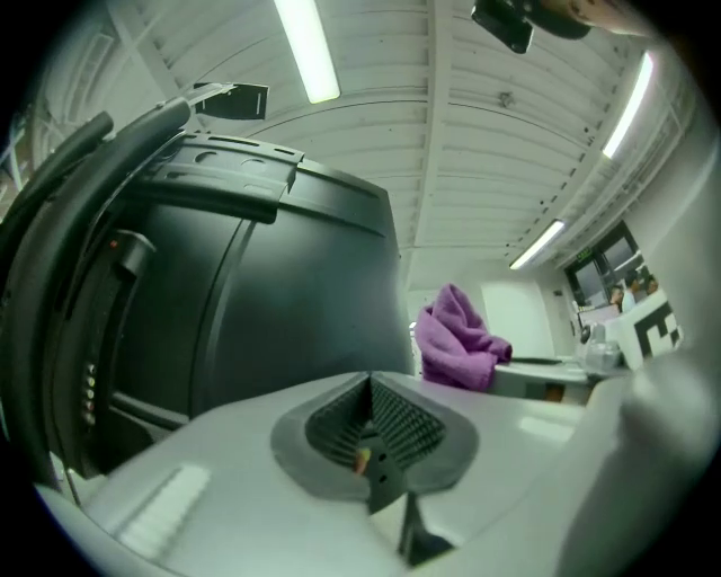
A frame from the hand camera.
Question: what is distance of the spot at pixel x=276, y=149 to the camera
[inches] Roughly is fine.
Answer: It's 7 in away.

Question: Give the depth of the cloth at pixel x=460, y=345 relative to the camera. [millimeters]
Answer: About 134 mm from the camera.

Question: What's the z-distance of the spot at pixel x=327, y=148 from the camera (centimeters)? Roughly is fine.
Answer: Estimated at 128 cm.

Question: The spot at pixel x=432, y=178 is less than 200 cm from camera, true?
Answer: Yes.

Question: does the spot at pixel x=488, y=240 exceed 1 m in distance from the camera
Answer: Yes.

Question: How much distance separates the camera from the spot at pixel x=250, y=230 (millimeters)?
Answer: The depth is 215 mm.

